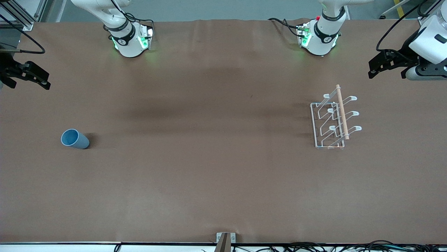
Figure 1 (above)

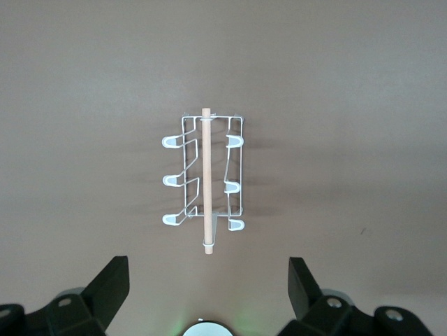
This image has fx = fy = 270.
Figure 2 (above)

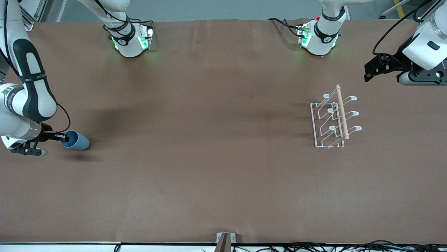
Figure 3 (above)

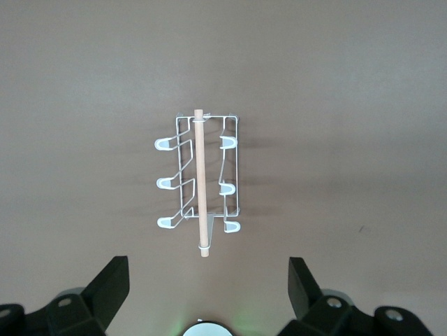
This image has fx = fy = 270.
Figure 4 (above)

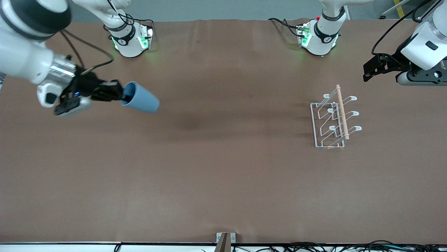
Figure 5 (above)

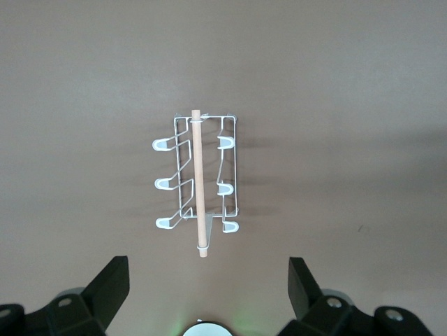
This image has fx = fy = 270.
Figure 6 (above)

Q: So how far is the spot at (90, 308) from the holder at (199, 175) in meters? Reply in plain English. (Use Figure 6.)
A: ~0.331 metres
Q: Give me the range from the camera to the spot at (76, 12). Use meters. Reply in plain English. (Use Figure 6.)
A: I'd estimate 0.550 metres.
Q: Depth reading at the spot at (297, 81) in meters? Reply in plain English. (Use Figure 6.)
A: It's about 0.573 metres away.
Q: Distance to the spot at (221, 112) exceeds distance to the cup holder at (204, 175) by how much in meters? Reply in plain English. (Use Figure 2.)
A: Roughly 0.152 metres.
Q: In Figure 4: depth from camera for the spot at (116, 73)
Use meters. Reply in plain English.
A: Roughly 0.574 metres.
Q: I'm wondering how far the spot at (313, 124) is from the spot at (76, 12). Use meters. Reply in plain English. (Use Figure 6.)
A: 0.547 metres or so.
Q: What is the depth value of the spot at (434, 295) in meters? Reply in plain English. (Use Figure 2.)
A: Its depth is about 0.678 metres.
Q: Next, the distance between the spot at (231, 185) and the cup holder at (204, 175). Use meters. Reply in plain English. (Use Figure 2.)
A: approx 0.053 metres
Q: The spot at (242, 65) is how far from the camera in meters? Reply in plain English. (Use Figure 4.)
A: Depth: 0.567 metres.
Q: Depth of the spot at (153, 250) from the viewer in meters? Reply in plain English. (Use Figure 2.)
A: Depth: 0.669 metres.
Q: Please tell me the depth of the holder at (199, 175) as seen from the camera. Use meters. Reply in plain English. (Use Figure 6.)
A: Close to 0.437 metres.
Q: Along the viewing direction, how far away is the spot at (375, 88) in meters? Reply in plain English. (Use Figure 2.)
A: Maybe 0.582 metres.
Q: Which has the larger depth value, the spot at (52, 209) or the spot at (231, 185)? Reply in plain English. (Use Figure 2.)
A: The spot at (52, 209) is the more distant one.
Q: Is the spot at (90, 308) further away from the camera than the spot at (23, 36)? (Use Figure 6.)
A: no
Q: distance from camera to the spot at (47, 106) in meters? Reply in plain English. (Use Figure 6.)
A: Somewhere near 0.591 metres.
